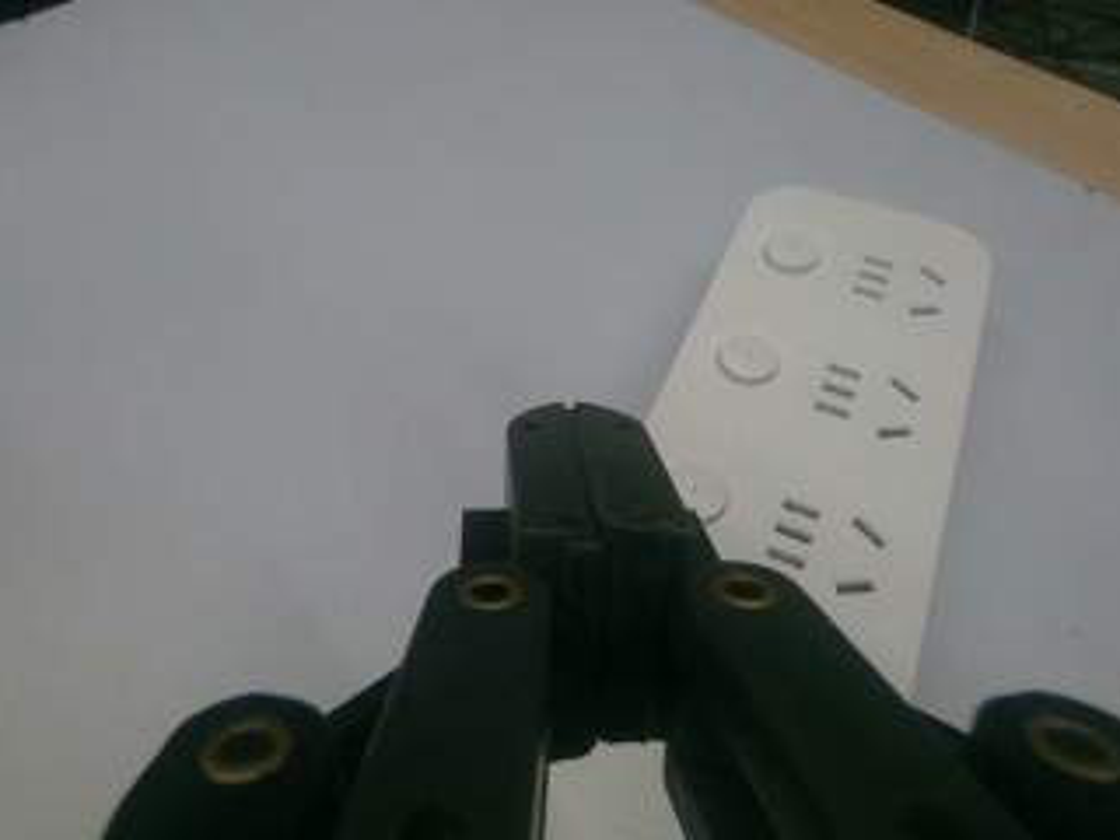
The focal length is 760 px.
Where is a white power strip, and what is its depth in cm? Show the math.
Pixel: (810, 411)
Edges: (656, 403), (955, 460)
Span in the image = sqrt((955 - 656)**2 + (460 - 403)**2) = 304 px
Physical span ~ 6.5 cm
Depth = focal length * physical span / span in the image = 760 * 6.5 / 304 = 16.2 cm
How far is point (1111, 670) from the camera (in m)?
0.170
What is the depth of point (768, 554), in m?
0.156
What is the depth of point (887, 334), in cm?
18.6
